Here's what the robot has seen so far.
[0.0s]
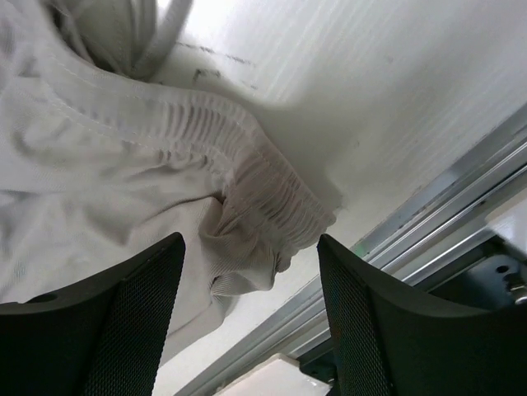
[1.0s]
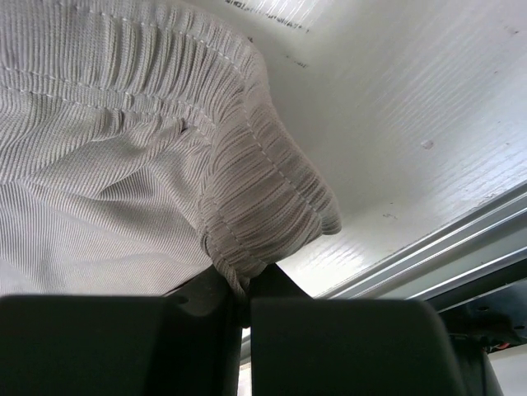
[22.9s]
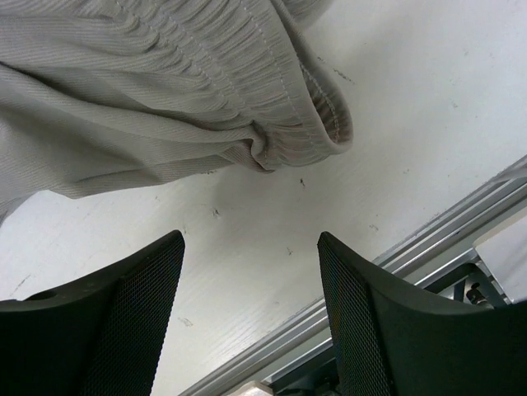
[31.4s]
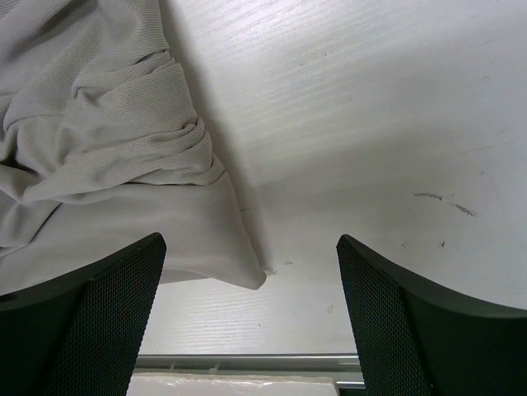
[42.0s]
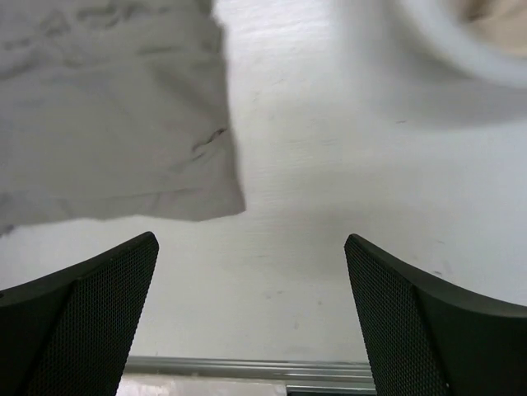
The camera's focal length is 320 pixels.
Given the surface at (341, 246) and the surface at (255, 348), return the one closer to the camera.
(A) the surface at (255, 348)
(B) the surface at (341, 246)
(B)
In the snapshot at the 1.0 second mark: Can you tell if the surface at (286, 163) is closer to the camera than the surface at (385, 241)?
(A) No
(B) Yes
(B)
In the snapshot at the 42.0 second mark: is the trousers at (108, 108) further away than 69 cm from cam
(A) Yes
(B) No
(B)
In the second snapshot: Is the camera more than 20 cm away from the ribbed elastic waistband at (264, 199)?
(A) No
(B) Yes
(A)
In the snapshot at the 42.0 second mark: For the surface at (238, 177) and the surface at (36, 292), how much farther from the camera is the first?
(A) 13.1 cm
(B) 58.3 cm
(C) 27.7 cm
(C)
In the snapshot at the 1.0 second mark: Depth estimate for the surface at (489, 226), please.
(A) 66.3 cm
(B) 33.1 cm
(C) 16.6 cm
(C)
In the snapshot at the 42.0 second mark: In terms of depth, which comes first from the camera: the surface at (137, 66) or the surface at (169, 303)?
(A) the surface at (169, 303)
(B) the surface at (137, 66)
(B)
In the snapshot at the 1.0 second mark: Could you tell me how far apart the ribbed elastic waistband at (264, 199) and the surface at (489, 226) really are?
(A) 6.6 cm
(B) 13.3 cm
(B)
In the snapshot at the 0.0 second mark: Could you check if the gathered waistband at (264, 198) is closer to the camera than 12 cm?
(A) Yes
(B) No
(B)
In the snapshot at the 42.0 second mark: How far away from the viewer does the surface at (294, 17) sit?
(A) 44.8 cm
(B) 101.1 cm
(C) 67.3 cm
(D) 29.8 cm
(D)
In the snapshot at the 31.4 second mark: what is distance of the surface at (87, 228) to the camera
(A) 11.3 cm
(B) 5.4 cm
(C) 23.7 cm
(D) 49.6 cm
(C)
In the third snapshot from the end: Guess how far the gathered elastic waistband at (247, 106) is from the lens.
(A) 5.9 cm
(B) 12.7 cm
(B)
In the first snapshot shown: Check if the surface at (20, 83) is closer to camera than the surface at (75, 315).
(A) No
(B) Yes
(A)
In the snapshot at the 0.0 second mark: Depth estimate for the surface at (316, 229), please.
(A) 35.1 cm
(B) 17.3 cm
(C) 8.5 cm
(B)
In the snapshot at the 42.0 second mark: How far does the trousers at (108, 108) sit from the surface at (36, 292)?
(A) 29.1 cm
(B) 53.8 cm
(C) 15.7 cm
(A)
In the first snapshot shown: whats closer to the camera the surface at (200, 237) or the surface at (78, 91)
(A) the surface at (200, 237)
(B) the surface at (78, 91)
(B)
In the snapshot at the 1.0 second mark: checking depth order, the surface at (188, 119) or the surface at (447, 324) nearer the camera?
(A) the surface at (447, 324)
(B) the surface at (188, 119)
(B)
